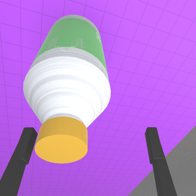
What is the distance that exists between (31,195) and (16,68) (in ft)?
1.557

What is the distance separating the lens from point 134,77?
266 millimetres

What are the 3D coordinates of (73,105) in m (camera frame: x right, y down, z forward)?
(-0.015, 0.005, 0.104)

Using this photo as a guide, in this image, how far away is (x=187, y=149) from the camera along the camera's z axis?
5.273 feet

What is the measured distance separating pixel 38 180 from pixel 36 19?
0.445 m

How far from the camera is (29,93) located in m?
0.118

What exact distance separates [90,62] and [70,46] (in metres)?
0.023

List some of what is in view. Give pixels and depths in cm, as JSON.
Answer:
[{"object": "bottle", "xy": [67, 88], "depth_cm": 10.6}]

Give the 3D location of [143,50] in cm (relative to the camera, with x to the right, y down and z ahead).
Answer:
(6.8, -7.0, 23.7)

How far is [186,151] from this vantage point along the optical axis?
1.621 m

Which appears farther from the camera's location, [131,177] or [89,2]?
[131,177]

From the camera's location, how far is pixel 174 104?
31.1 centimetres

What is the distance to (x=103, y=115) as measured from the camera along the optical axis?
320 mm

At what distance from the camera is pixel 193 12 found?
20.6 cm

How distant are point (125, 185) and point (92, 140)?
29.1 centimetres

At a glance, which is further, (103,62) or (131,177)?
(131,177)

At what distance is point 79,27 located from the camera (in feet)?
0.547
